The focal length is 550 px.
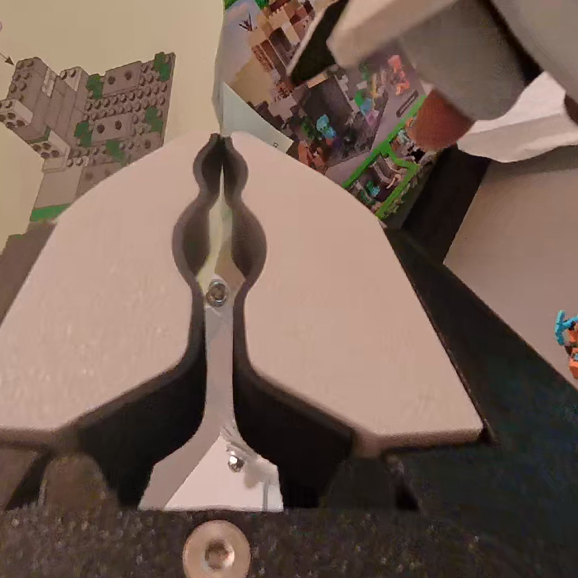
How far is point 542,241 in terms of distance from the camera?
0.415 meters

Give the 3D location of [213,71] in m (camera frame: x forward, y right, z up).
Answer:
(0.205, -0.031, 0.088)

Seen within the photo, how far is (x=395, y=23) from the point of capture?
105mm

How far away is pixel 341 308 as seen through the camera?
0.273 feet

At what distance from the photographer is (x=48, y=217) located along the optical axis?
0.226 metres

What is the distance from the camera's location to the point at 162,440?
7.5cm

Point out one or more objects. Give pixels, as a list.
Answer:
- colourful lego set box (320, 86)

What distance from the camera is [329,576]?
0.181ft

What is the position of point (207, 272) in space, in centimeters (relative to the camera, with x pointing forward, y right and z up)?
(24.2, -3.8, 1.0)

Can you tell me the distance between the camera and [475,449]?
0.071m

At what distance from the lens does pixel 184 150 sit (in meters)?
0.110
